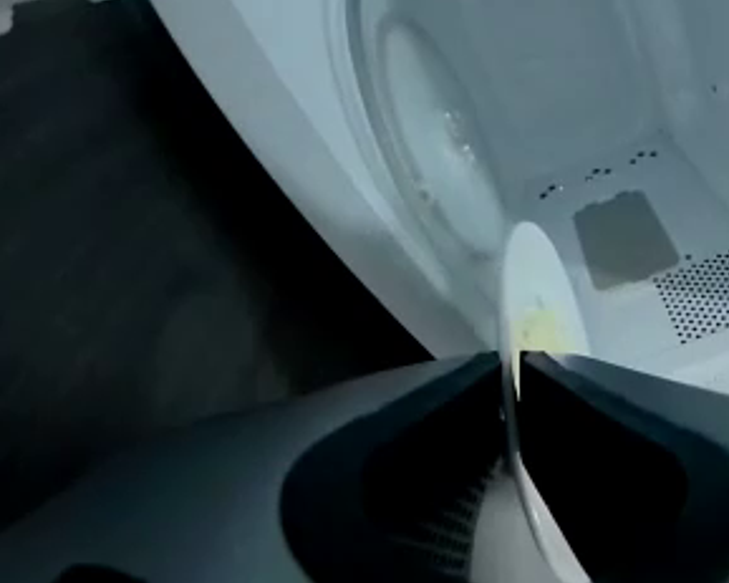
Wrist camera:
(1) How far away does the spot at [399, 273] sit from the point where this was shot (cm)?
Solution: 16.7 cm.
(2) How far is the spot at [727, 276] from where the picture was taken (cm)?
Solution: Roughly 18.5 cm.
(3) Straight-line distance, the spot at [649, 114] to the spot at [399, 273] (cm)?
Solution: Around 32.1 cm.
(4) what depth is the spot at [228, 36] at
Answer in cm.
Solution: Roughly 10.8 cm from the viewpoint.
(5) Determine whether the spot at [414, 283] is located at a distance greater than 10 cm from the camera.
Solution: yes
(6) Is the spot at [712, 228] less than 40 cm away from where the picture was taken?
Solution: yes
